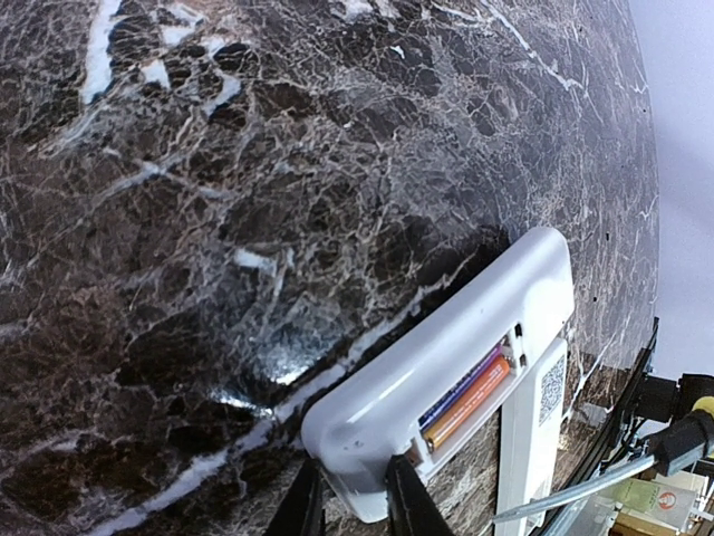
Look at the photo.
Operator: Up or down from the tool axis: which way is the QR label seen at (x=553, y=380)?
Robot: down
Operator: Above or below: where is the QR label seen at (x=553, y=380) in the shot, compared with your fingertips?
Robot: above
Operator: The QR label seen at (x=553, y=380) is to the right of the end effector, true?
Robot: yes
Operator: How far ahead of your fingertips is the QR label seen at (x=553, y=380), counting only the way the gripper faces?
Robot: 6.0 cm
